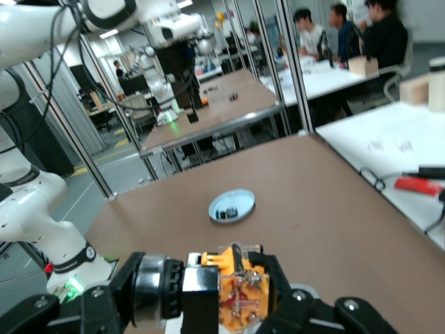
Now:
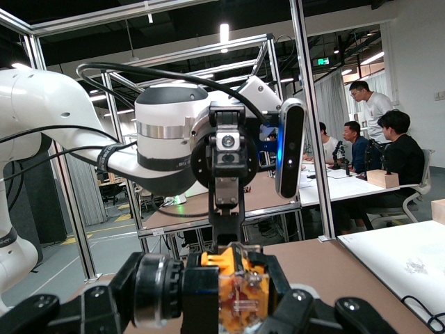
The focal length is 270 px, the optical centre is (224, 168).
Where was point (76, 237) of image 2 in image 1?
[86, 165]
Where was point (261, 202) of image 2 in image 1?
[249, 107]
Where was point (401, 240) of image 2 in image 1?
[369, 124]
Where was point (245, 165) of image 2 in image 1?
moved
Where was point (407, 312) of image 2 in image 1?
[362, 181]
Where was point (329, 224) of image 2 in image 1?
[307, 120]
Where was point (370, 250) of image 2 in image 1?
[342, 137]
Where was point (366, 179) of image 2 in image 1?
[347, 68]
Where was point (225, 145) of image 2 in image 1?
moved
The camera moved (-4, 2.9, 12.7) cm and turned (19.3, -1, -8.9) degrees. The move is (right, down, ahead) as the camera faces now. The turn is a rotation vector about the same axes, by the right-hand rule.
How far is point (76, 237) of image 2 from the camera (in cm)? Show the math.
Match in image 1: (86, 165)
Lens distortion: small
Corrected for the turn = (86, 165) rotated by (-19.3, 1, 8.9) degrees = (81, 236)
Parallax in x = 81 - 76 = 5 px, too small to triangulate
Depth by eye: about 130.4 cm
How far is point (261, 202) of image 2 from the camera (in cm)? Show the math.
Match in image 1: (249, 107)
Lens distortion: small
Corrected for the turn = (249, 107) rotated by (-19.3, 1, 8.9) degrees = (255, 204)
Parallax in x = 255 - 261 = -6 px, too small to triangulate
Depth by eye: about 209.3 cm
